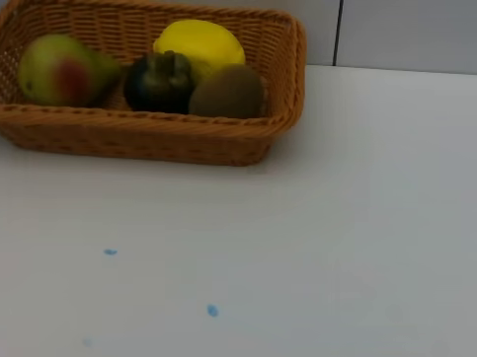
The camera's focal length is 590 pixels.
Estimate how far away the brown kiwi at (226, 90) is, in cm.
59.9
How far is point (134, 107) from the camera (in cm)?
57.3
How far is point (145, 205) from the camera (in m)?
0.55
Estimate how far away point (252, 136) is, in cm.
51.4
